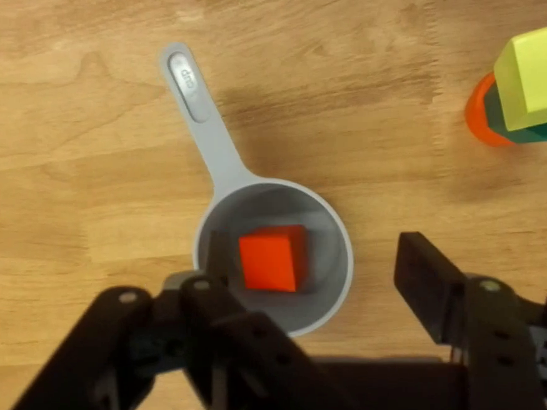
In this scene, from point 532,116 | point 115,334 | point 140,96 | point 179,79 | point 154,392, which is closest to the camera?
point 115,334

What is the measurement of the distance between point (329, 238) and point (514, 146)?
0.12 meters

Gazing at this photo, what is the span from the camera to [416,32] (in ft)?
0.91

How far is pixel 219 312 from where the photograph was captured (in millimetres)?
109

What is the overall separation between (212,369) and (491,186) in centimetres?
23.1

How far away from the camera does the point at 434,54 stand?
277mm

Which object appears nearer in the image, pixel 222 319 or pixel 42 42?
pixel 222 319

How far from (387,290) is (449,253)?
43 millimetres

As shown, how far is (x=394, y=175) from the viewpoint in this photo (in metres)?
0.29

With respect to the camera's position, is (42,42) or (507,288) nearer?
(507,288)

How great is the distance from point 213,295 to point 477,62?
0.754 ft

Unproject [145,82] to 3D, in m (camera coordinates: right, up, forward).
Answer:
(-0.087, 0.083, 0.305)

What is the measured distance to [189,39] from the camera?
297mm

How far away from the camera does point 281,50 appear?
0.949 ft

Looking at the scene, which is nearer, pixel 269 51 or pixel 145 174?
pixel 269 51

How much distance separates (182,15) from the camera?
0.30 metres

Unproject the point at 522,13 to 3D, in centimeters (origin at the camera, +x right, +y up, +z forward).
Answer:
(13.7, 10.6, 26.8)

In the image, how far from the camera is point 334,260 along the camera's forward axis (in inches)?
11.24

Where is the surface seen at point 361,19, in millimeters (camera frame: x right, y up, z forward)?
(52, 111, 281)

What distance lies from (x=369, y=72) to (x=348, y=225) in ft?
0.31

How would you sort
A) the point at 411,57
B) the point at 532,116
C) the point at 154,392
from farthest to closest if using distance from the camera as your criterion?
the point at 154,392
the point at 411,57
the point at 532,116

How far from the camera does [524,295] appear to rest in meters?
0.29

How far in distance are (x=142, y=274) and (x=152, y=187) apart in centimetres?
6.3
